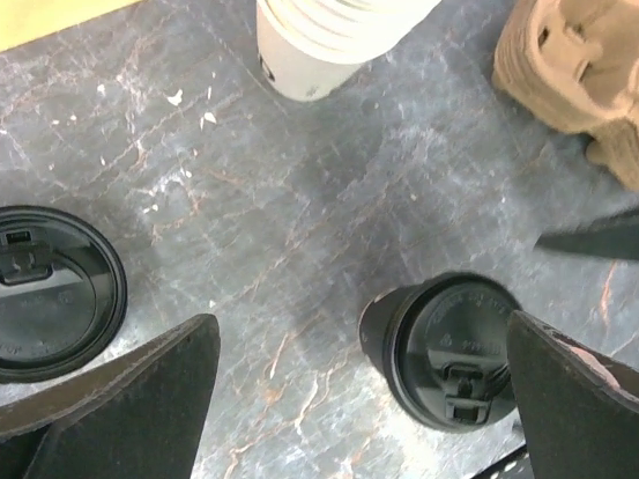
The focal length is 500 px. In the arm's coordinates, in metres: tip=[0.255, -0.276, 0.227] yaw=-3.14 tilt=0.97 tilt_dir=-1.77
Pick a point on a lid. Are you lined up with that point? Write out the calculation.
Lid: pixel (21, 285)
Spot straight below the gripper: (276, 306)
Error right in the picture ≈ -0.141 m
Error up in the picture ≈ 0.014 m
Picture right, in the arm's axes = (cos(yaw), sin(yaw)) = (cos(-3.14), sin(-3.14)) = (-1.000, -0.002)
Picture up, in the arm's axes = (-sin(yaw), cos(yaw)) = (0.002, -1.000)
Move = error right · picture right + error up · picture up = -0.141 · (-1.000, -0.002) + 0.014 · (0.002, -1.000) = (0.141, -0.014) m
New position = tip + move = (0.255, -0.276) + (0.141, -0.014) = (0.396, -0.290) m
Distance to move = √(0.141² + (-0.014)²) = 0.142 m
Lined up (within 0.02 m)? 0.142 ≥ 0.02, so no
